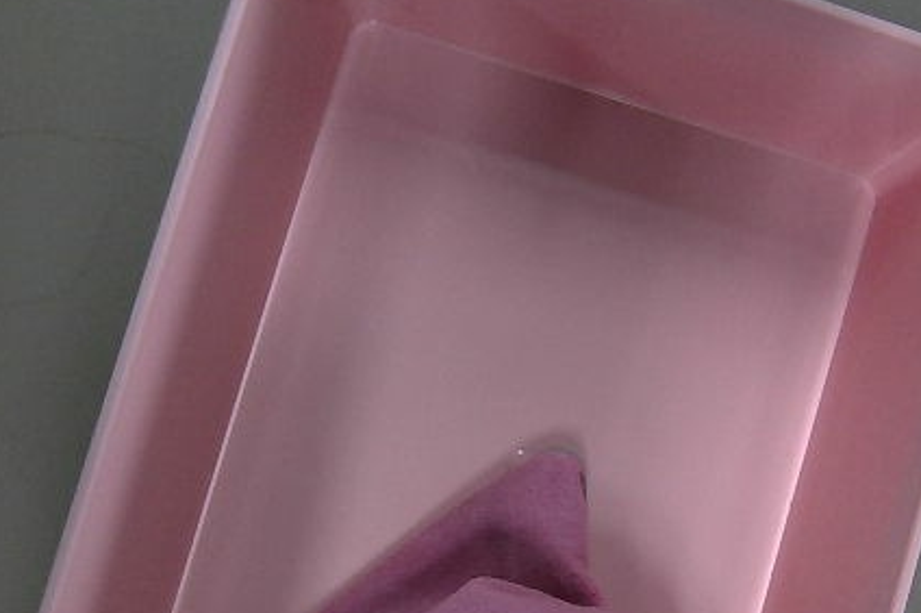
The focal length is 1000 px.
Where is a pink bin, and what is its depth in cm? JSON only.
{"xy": [531, 177], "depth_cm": 40.2}
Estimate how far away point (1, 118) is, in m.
0.385
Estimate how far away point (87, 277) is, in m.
0.387
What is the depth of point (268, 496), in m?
0.390
